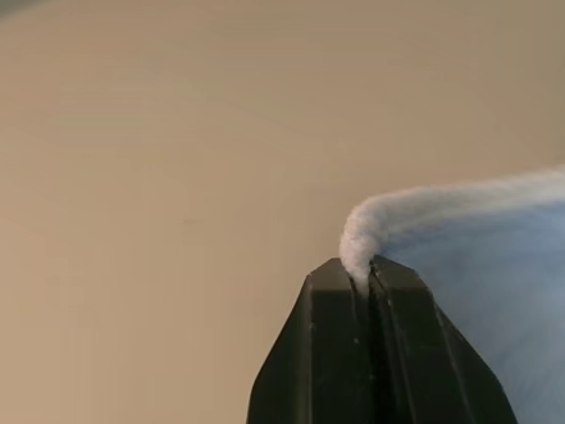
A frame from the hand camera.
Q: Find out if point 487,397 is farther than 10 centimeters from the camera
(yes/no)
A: no
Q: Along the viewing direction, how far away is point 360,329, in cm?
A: 7.0 centimeters
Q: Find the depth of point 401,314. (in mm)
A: 70 millimeters
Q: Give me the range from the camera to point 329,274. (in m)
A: 0.082 meters
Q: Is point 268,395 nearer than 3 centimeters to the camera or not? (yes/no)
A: no
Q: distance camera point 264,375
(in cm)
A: 6.6 centimeters
